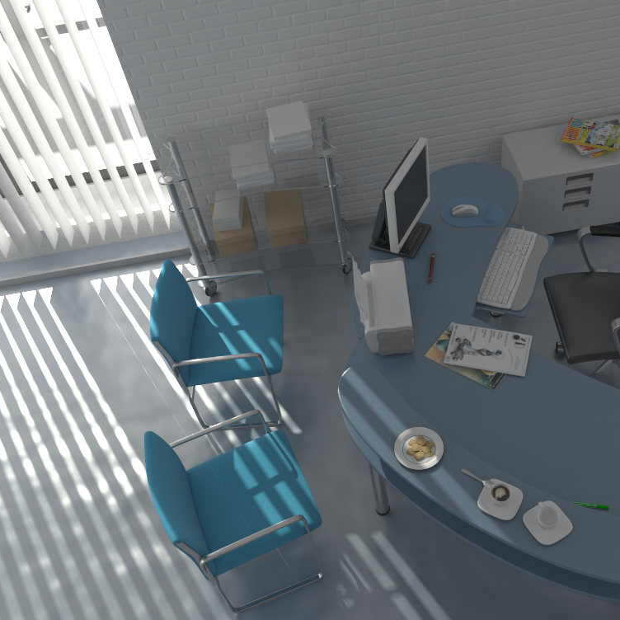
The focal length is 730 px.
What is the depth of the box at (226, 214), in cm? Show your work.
Edges: (228, 198), (228, 230)
Real span ≈ 17.5 cm
Span in pixels = 230 − 198 = 32 px
Distance from the camera = focal length × real span / span in pixels = 730 × 17.5 / 32 = 399.2 cm
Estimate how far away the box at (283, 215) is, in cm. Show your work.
Edges: (280, 190), (288, 245)
Real span ≈ 31.0 cm
Span in pixels = √((288 − 280)² + (245 − 190)²) = 56 px
Distance from the camera = focal length × real span / span in pixels = 730 × 31.0 / 56 = 404.1 cm
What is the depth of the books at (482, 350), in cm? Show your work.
Edges: (449, 342), (528, 356)
Real span ≈ 30.6 cm
Span in pixels = √((528 − 449)² + (356 − 342)²) = 80 px
Distance from the camera = focal length × real span / span in pixels = 730 × 30.6 / 80 = 279.2 cm
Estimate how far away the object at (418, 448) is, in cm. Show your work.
Edges: (394, 449), (443, 449)
Real span ≈ 16.1 cm
Span in pixels = 443 − 394 = 49 px
Distance from the camera = focal length × real span / span in pixels = 730 × 16.1 / 49 = 239.9 cm
